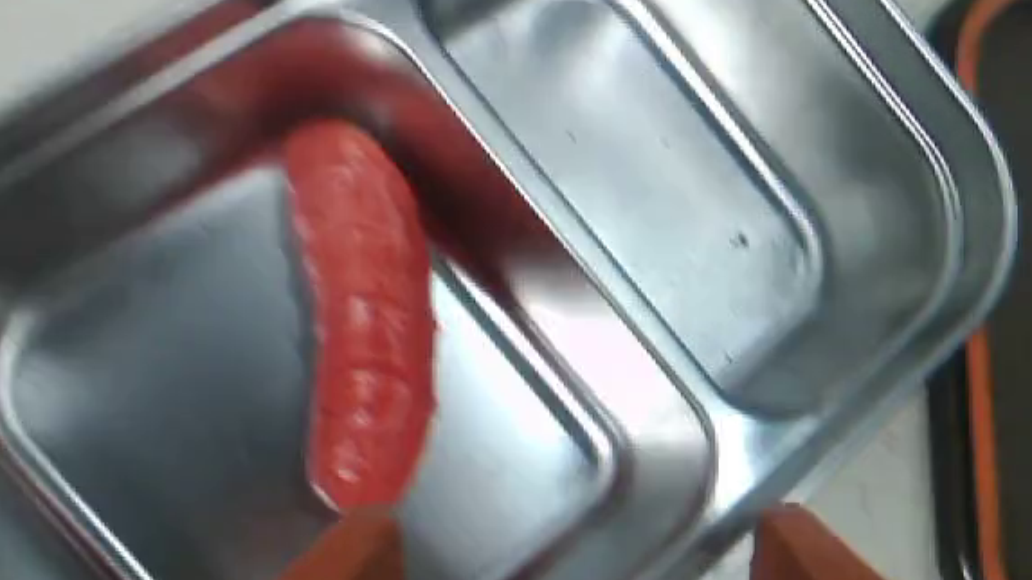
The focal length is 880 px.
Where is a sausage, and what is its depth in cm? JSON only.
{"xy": [362, 244], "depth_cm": 19.6}
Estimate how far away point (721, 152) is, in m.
0.25
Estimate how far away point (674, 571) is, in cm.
17.9
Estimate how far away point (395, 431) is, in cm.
19.6
